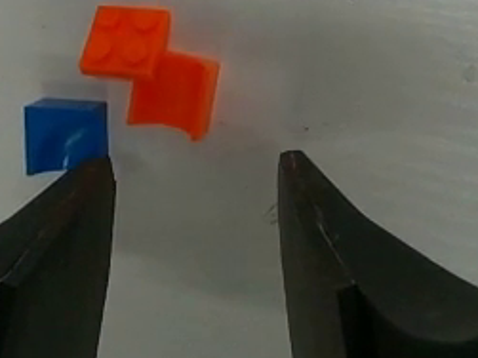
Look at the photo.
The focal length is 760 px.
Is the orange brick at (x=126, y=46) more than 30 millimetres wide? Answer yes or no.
no

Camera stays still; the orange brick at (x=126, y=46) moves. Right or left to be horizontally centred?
right

